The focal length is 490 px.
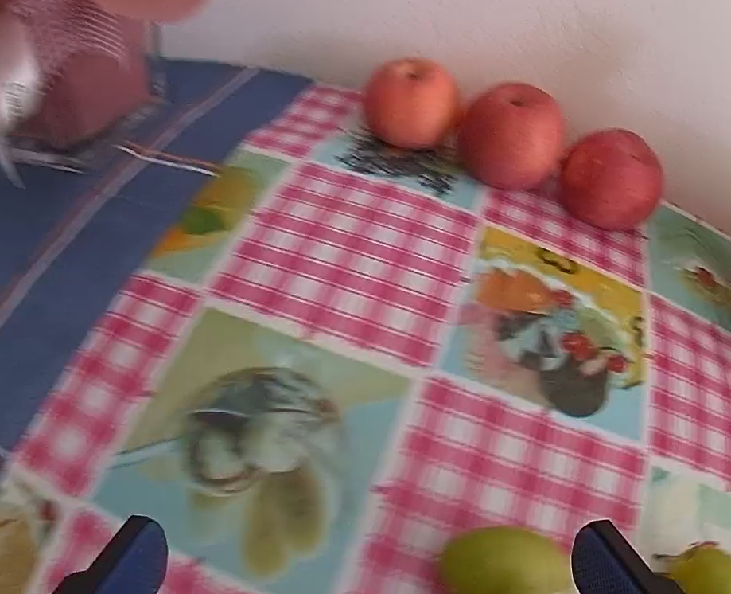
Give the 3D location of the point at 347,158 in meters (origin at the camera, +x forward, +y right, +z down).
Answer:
(0.326, -0.012, -0.095)

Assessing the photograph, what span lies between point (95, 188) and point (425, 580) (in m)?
0.315

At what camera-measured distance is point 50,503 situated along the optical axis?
0.171m

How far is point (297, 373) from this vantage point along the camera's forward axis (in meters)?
0.223

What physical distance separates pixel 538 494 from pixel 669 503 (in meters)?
0.076

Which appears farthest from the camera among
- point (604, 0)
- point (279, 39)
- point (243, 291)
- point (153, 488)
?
point (279, 39)

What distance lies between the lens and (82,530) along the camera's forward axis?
6.53 inches

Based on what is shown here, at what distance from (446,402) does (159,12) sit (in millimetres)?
232

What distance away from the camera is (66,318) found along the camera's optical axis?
9.16 inches

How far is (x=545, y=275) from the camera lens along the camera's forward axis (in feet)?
0.900

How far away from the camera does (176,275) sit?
0.253 m

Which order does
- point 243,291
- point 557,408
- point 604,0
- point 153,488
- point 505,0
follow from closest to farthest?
point 153,488
point 557,408
point 243,291
point 604,0
point 505,0

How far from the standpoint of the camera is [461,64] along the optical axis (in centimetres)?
36.2

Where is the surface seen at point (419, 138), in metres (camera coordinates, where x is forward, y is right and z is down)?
(0.328, 0.037, -0.111)

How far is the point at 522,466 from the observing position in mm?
203

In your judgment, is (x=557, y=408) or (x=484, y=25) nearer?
(x=557, y=408)

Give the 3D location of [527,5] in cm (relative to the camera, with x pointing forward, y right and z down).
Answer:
(30.9, 11.9, -22.6)

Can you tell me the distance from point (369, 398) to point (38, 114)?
302mm

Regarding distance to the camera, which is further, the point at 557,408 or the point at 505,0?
the point at 505,0

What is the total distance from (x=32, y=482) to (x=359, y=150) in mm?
286

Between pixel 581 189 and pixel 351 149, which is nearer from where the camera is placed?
pixel 581 189

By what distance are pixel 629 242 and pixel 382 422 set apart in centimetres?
23.5

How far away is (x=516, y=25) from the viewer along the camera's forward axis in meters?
0.324
